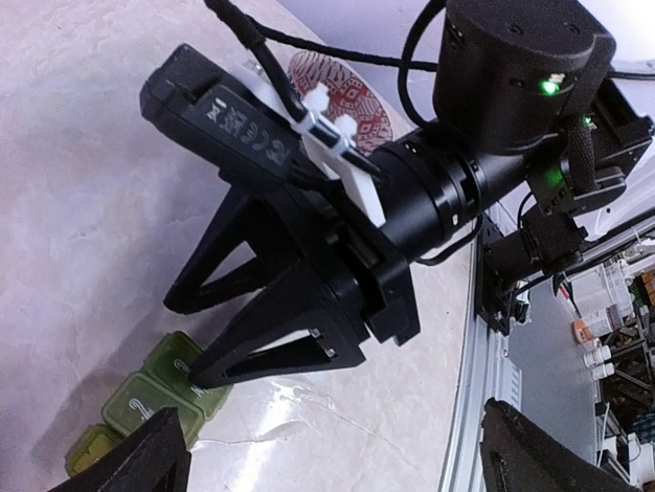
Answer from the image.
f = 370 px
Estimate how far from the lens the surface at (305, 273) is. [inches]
5.2 in.
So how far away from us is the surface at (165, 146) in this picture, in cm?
23.4 cm.
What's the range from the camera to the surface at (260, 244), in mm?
189 mm.
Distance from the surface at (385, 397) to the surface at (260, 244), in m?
0.155 m.
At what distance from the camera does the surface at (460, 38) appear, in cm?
10.7 cm.
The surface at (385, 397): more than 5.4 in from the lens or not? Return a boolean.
True
